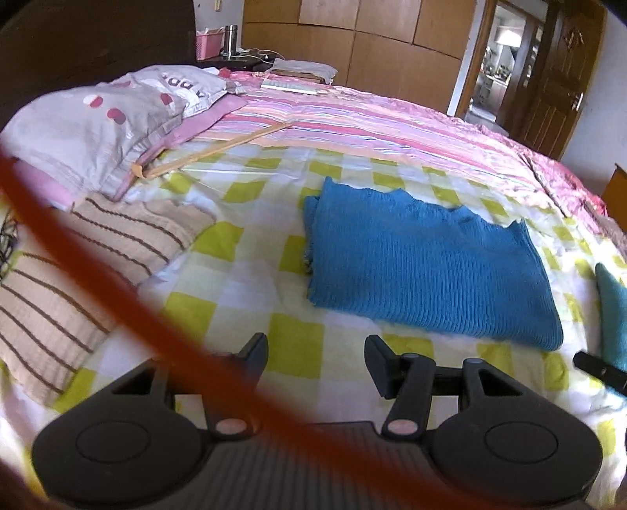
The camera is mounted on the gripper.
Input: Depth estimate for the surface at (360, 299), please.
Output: About 275 mm
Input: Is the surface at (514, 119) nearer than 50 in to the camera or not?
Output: No
